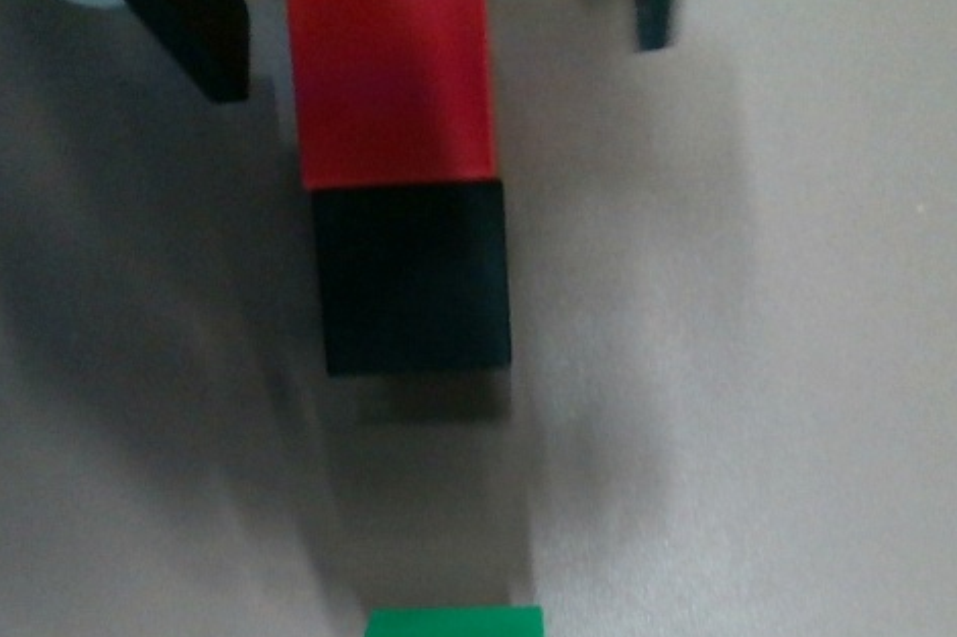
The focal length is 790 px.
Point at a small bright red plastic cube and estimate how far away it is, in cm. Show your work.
Position in the image: (387, 47)
Opposite edges: (296, 86), (487, 74)
Size in the image = √((487 − 296)² + (86 − 74)²) = 191 px
Real size ≈ 3.5 cm
Distance from the camera = focal length × real size / size in the image = 790 × 3.5 / 191 = 14.5 cm
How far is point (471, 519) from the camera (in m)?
0.187
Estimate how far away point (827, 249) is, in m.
0.178
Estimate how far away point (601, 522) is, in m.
0.187
